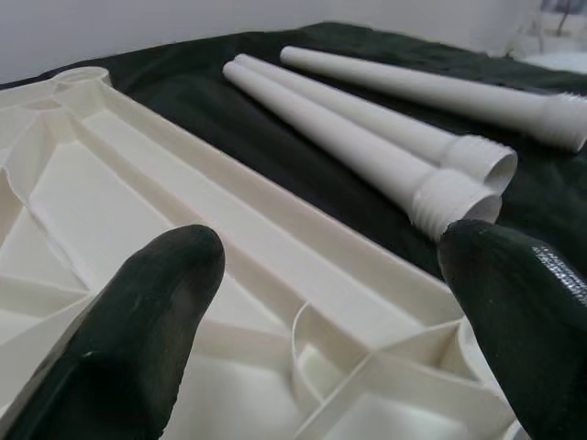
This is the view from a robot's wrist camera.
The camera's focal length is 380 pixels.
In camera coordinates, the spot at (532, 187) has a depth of 289 millimeters.
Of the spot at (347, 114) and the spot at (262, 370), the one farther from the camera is the spot at (347, 114).
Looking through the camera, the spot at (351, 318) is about 183 millimeters away.
